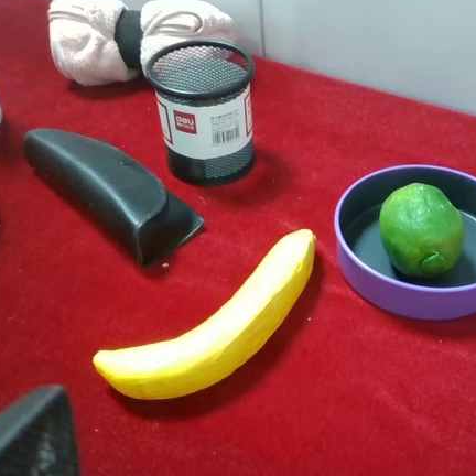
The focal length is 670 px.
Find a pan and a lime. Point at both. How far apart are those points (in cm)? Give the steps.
Pan: pixel (367, 273), depth ≈ 48.8 cm
Lime: pixel (422, 228), depth ≈ 48.5 cm
Difference in the image plane ≈ 5.1 cm
Depth difference = 48.8 - 48.5 = 0.3 cm
Total distance = sqrt(difference in the image plane^2 + depth difference^2) = sqrt(5.1^2 + 0.3^2) = 5.1 cm
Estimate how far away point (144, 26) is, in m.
0.69
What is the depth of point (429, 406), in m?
0.45
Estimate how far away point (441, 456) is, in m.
0.42
